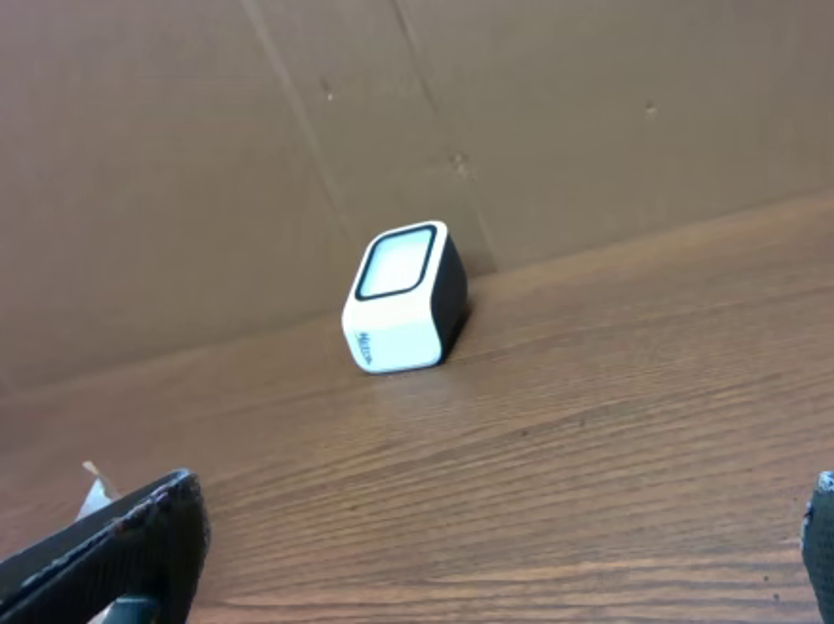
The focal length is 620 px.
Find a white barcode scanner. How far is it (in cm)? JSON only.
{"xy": [403, 310], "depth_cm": 51.5}
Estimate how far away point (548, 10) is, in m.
0.545
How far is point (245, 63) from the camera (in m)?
0.618
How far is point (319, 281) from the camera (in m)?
0.722
